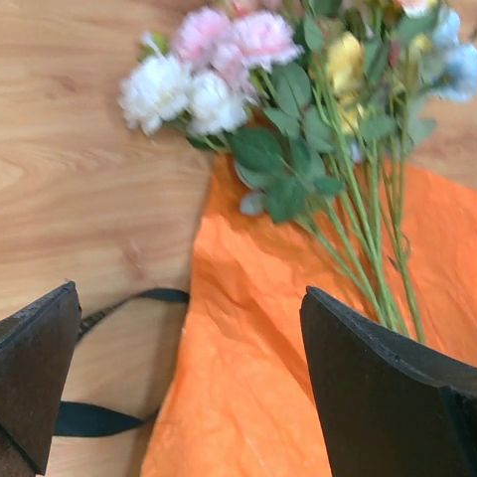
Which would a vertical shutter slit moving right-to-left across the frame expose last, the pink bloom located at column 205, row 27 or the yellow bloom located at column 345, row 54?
The pink bloom
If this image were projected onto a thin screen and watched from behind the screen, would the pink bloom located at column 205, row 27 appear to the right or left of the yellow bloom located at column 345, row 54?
Right
